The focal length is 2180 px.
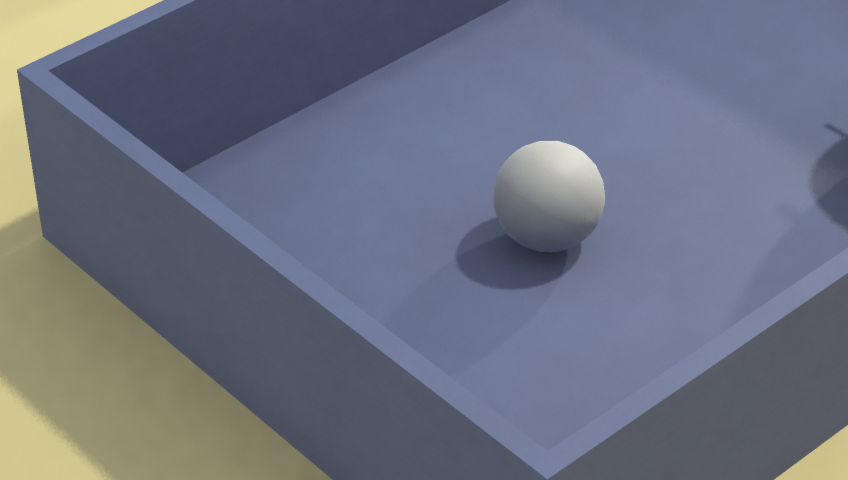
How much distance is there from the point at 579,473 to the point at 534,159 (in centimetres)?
17.8

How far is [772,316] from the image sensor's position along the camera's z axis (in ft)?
2.131

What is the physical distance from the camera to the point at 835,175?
0.816 meters

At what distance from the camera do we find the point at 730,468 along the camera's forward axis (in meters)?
0.675

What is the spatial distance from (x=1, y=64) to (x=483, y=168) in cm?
20.6

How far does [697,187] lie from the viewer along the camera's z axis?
81.1cm

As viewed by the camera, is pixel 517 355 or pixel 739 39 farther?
pixel 739 39

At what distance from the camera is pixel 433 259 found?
2.561 feet

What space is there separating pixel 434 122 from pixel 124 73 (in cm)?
13.1

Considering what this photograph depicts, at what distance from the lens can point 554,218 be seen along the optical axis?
75.8 centimetres

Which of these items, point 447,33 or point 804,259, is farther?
point 447,33

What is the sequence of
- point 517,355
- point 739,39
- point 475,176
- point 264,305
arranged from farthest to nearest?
point 739,39 > point 475,176 > point 517,355 > point 264,305

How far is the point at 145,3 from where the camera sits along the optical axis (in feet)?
2.989

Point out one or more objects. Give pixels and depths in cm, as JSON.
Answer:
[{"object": "ball", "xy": [548, 196], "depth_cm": 75.6}]

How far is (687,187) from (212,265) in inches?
7.94

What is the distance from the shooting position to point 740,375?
64.9cm

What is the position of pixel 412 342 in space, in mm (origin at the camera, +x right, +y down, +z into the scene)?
(-4, 35, 747)

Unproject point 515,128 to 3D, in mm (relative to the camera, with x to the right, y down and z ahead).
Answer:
(35, -43, 839)
